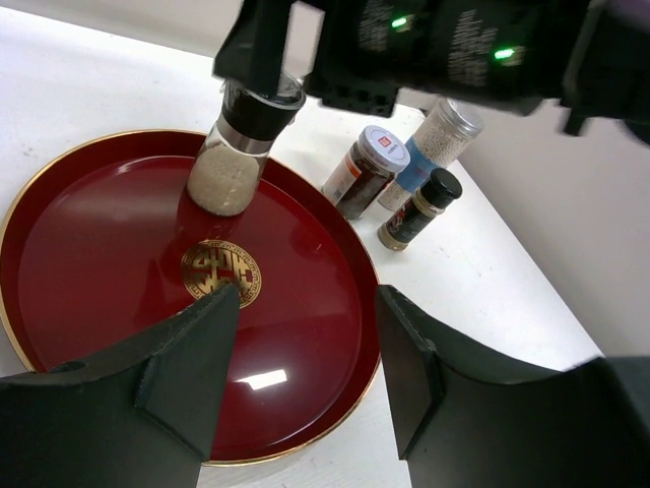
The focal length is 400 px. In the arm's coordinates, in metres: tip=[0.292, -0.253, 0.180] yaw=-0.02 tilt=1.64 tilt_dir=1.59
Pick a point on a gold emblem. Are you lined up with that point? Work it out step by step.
Gold emblem: pixel (213, 263)
Spot straight below the gripper: (188, 429)
Gap right in the picture ≈ -0.010 m, after correcting for the viewing angle (in raw pixels, the point is right of the landing spot)
Gap up in the picture ≈ 0.133 m
Picture right, in the arm's axes = (cos(yaw), sin(yaw)) = (cos(-0.02), sin(-0.02)) = (1.000, -0.020)
Picture up, in the arm's axes = (-sin(yaw), cos(yaw)) = (0.020, 1.000)
Move = gap right × picture right + gap up × picture up = -0.010 × (1.000, -0.020) + 0.133 × (0.020, 1.000) = (-0.007, 0.133) m
Target = tip + move = (0.292, -0.253) + (-0.007, 0.133) = (0.285, -0.120) m
Length of the move = √((-0.007)² + 0.133²) = 0.133 m
Lined up (within 0.02 m)? 0.133 ≥ 0.02, so no
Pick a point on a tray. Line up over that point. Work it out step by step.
Tray: pixel (109, 249)
Spot straight below the gripper: (188, 429)
Gap right in the picture ≈ -0.088 m
Gap up in the picture ≈ 0.115 m
Picture right, in the arm's axes = (cos(yaw), sin(yaw)) = (cos(-0.02), sin(-0.02)) = (1.000, -0.020)
Picture up, in the arm's axes = (-sin(yaw), cos(yaw)) = (0.020, 1.000)
Move = gap right × picture right + gap up × picture up = -0.088 × (1.000, -0.020) + 0.115 × (0.020, 1.000) = (-0.086, 0.117) m
Target = tip + move = (0.292, -0.253) + (-0.086, 0.117) = (0.206, -0.136) m
Length of the move = √((-0.086)² + 0.117²) = 0.145 m
Already lined up (within 0.02 m)? 0.145 ≥ 0.02, so no
